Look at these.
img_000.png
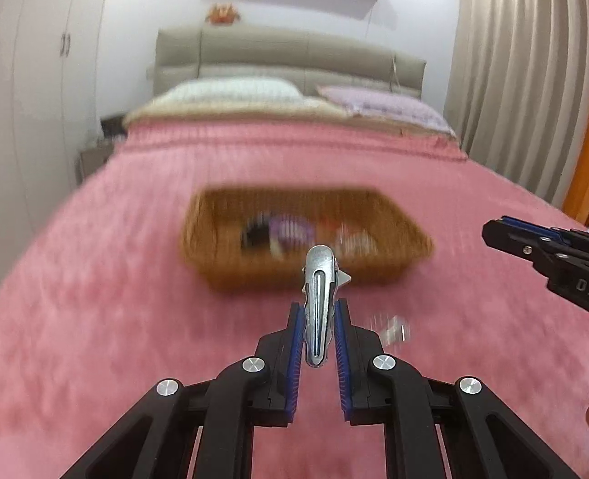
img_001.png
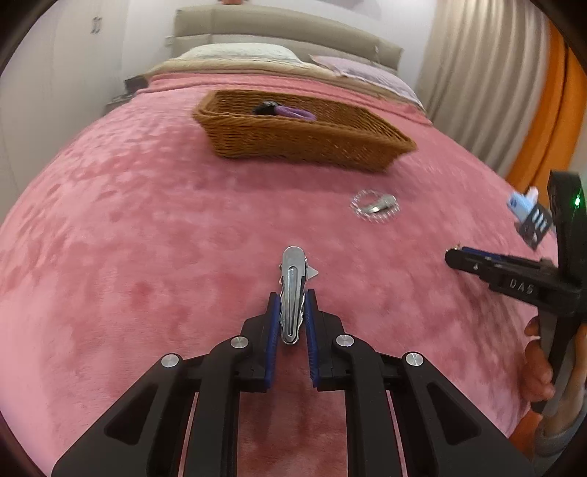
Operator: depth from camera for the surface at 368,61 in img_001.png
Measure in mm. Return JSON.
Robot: {"result_mm": 1370}
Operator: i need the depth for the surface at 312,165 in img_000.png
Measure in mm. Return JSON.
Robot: {"result_mm": 742}
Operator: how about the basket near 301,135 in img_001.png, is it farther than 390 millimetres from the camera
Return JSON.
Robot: {"result": false}
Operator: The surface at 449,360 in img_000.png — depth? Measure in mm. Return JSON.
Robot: {"result_mm": 226}
